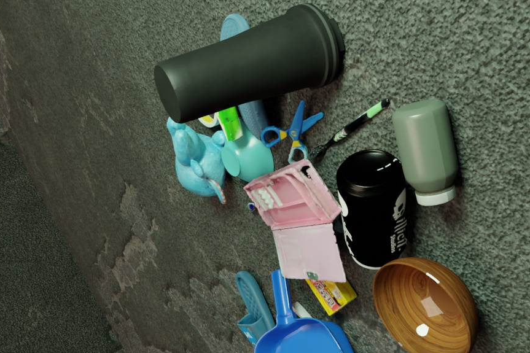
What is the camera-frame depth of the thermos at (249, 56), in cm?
68.8
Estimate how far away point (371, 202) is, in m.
0.660
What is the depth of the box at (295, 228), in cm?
84.5
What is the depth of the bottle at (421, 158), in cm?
62.1
